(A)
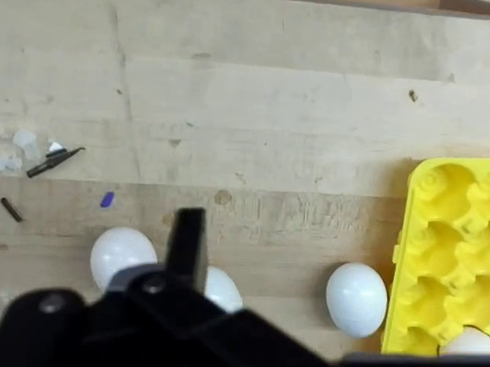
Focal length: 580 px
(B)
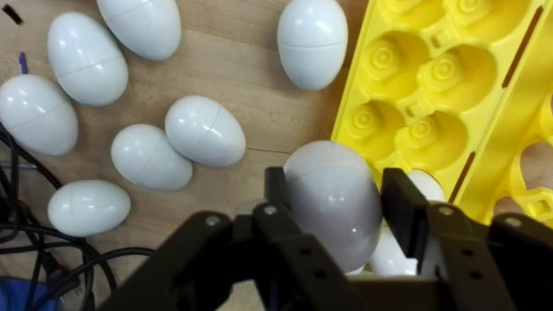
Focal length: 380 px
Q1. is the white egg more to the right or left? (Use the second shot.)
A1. left

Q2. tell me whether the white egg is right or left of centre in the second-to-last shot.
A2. right

